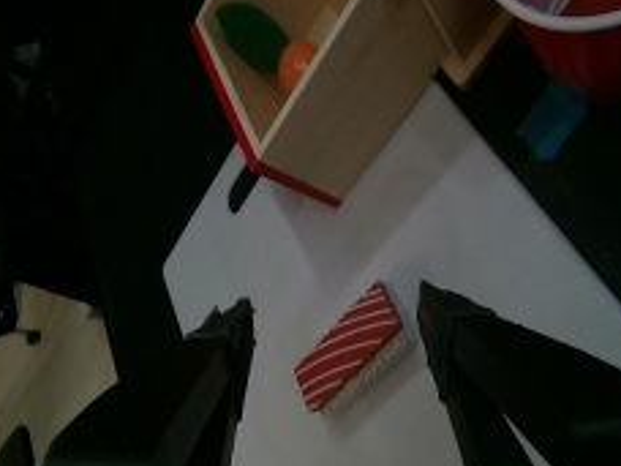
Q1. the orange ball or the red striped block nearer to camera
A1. The red striped block.

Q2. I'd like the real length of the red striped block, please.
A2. About 74 mm.

